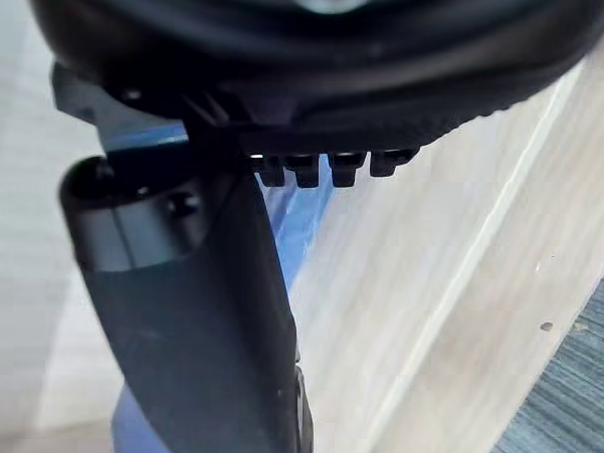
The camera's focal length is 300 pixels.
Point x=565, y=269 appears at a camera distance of 42.5 cm.
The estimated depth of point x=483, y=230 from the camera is 17.3 cm.
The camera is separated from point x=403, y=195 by 20.7 cm.
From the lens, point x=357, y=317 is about 21.3 cm away.
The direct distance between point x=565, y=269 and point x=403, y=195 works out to 38.8 cm.
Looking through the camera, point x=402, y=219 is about 20.4 cm away.
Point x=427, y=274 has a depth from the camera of 18.7 cm.
